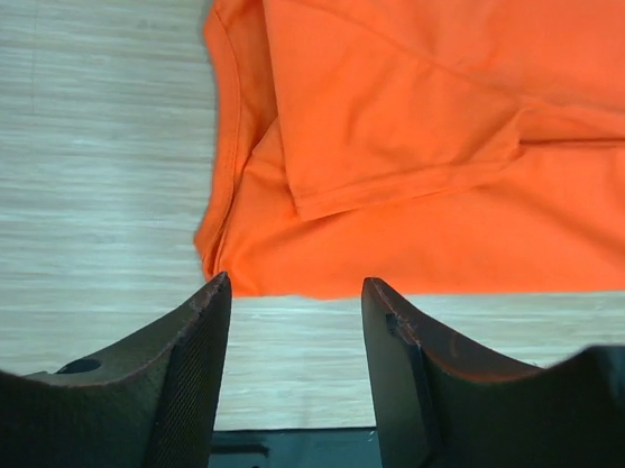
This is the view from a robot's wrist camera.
foreground pick, the surface at (293, 406) vs the surface at (458, 374): the surface at (458, 374)
the surface at (260, 76) camera range: 28.2cm
the surface at (530, 244) distance from viewpoint: 34.0cm
range to the surface at (404, 195): 31.4cm
the surface at (278, 52) depth (from camera): 27.6cm
real distance the surface at (260, 76) to the surface at (404, 195): 12.7cm
